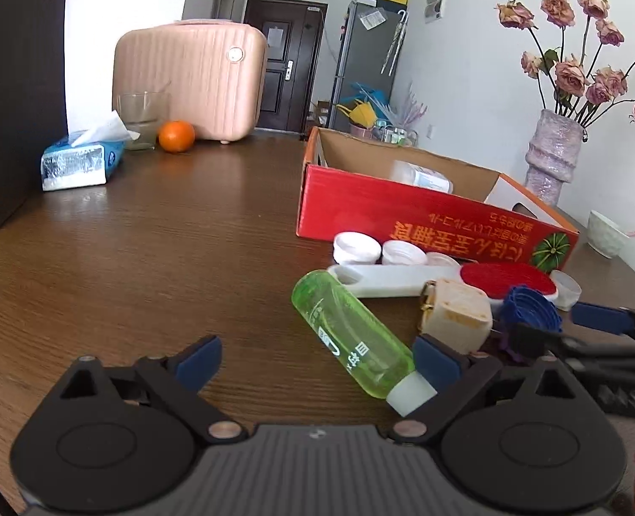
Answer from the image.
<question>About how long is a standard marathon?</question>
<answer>About 42.2 kilometres</answer>
<question>Please give distance of point x=271, y=195 from the green bottle at x=351, y=341. Give it in cm. Roughly is fine.</question>
<answer>The vector from point x=271, y=195 to the green bottle at x=351, y=341 has a length of 25 centimeters.</answer>
<question>In this picture, how far from the camera is the green bottle at x=351, y=341 in cm? Roughly is fine.</question>
<answer>The range from the camera to the green bottle at x=351, y=341 is 16 centimeters.</answer>
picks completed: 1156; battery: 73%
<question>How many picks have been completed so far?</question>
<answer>1156 picks</answer>
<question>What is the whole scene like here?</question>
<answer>It looks like an indoor room with white walls, a dark door in the background and a brown wooden tabletop in front. An open red box, a green bottle, white caps and other small things are gathered on the right, while a tissue pack, a glass and an orange fruit sit toward the left. A pink suitcase stands at the back and pink flowers rise from a vase on the right.</answer>
<question>Let me know whether the vase at x=552, y=155 is farther from the camera than 33 centimeters.</question>
<answer>Yep.</answer>
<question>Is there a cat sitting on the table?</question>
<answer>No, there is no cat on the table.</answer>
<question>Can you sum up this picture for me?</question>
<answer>A black gripper faces a dark wooden table holding a red cardboard box, a green bottle and various small household items, with a pink suitcase and a vase of flowers further back.</answer>
